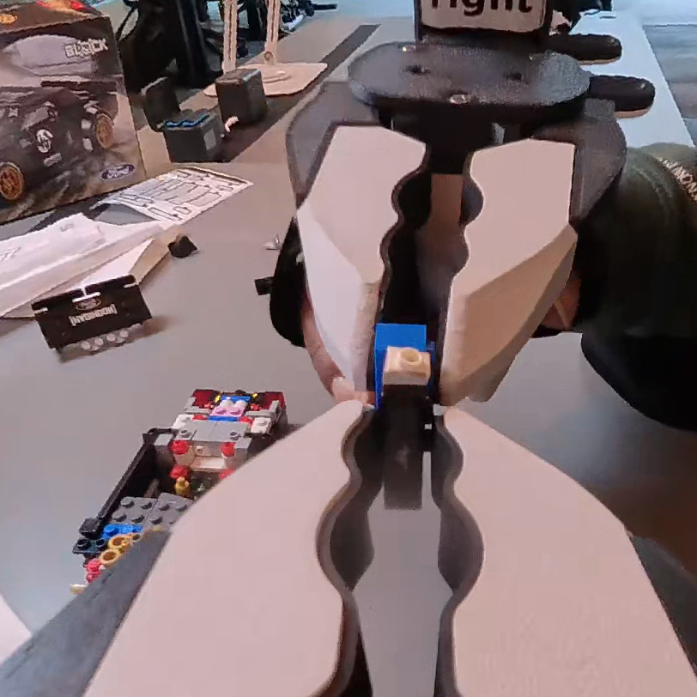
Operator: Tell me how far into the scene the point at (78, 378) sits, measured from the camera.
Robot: 0.438 m.
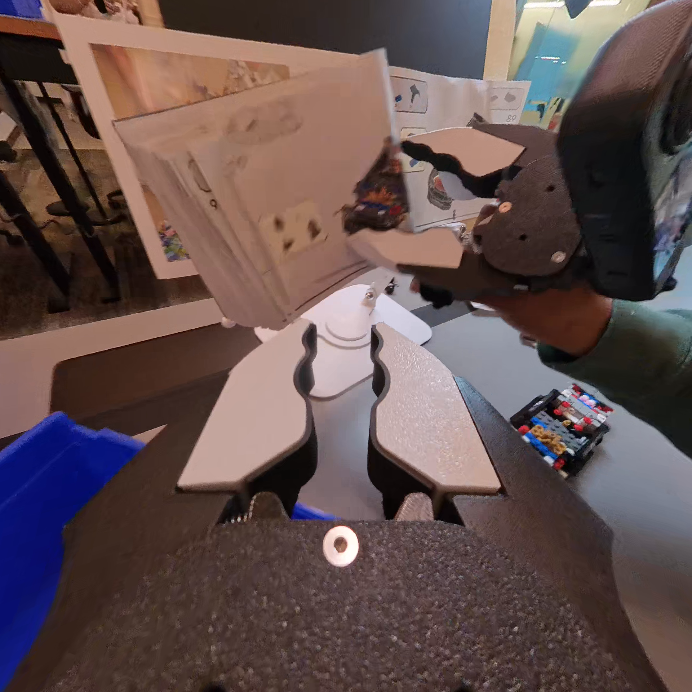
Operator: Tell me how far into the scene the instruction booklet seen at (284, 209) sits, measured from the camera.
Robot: 0.190 m.
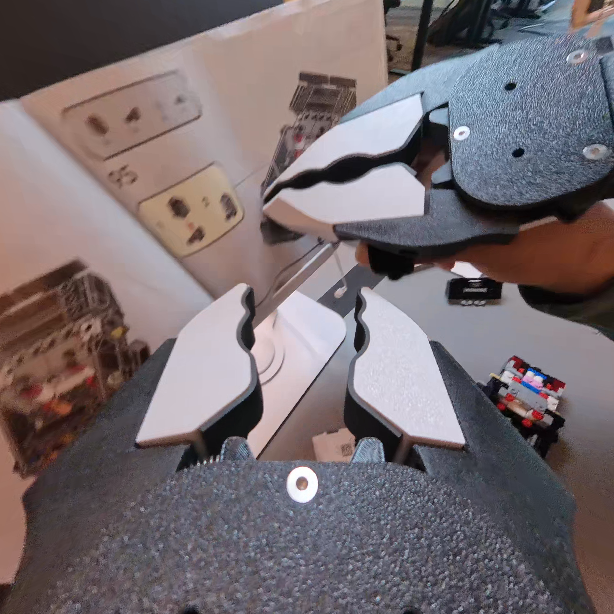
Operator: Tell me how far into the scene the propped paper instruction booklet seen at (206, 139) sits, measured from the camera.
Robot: 0.129 m.
